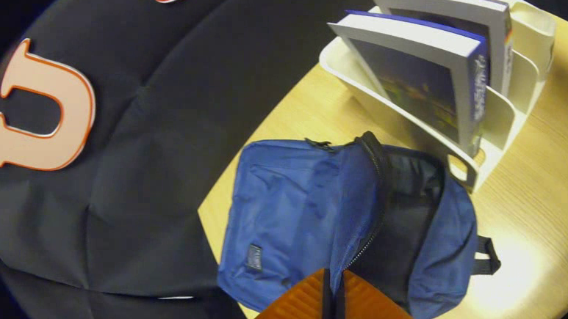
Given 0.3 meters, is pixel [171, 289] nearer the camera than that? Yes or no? no
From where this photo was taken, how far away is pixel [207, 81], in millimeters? Close to 439 millimeters.
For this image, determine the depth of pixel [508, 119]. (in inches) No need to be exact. 7 inches, roughly.
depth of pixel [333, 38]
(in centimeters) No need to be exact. It's 52 centimeters away.
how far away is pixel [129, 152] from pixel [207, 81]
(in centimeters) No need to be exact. Close to 24 centimeters.
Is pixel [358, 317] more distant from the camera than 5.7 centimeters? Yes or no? yes
